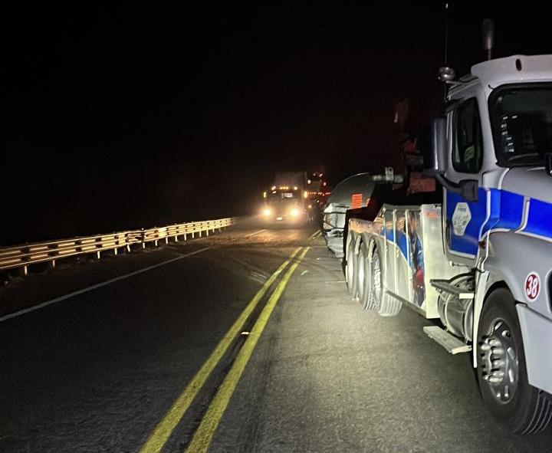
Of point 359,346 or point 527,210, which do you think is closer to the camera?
point 527,210

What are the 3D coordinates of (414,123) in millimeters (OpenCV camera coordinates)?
(3297, -2466, 14336)

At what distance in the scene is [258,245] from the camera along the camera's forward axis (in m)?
26.5

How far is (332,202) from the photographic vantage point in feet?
61.7

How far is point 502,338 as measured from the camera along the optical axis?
15.6 ft

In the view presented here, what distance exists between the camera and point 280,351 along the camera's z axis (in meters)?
7.25

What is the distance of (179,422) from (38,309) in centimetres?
691

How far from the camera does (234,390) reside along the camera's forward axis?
226 inches

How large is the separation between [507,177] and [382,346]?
123 inches

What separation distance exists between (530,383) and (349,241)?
279 inches

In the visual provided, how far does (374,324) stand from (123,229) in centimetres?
4301

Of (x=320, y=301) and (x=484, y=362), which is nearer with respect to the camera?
(x=484, y=362)

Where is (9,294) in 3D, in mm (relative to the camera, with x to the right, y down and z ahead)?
(-5805, 1487, 13109)

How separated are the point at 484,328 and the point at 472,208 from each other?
3.80 feet

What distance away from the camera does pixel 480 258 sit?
5227 millimetres

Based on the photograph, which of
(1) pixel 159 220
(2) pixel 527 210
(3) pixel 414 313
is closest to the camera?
(2) pixel 527 210

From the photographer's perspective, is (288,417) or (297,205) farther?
(297,205)

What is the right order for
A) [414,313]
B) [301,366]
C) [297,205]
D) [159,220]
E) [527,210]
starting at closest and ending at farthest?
[527,210] < [301,366] < [414,313] < [297,205] < [159,220]

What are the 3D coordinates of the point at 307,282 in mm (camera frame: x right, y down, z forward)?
(705, 1270, 13656)

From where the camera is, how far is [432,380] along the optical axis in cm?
594

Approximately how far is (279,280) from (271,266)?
3.28 meters

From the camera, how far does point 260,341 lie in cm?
779

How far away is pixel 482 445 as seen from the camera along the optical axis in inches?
172
